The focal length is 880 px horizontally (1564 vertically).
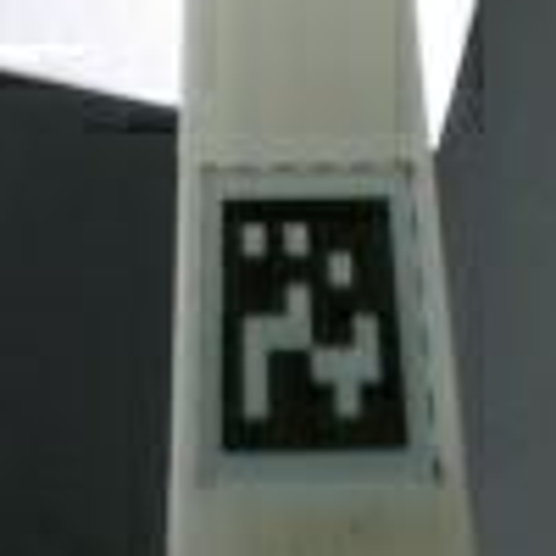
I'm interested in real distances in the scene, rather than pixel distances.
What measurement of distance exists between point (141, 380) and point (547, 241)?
0.145 m

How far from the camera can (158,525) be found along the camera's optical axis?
0.350 m

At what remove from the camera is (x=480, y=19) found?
0.874 ft

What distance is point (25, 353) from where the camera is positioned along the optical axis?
30.5cm

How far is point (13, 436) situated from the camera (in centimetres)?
32.2

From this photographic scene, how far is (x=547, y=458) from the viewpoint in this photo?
1.160 feet

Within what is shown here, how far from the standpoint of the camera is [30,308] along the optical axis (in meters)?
0.297

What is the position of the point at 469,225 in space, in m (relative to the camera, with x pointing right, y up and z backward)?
(0.065, 0.010, -0.299)

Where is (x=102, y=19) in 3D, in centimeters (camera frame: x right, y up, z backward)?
(-4.4, 3.6, -22.1)

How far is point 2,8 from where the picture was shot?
21.7cm

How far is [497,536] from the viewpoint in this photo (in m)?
0.371

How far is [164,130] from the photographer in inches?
10.76

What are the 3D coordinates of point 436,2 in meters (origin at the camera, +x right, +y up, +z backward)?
(0.040, 0.040, -0.227)
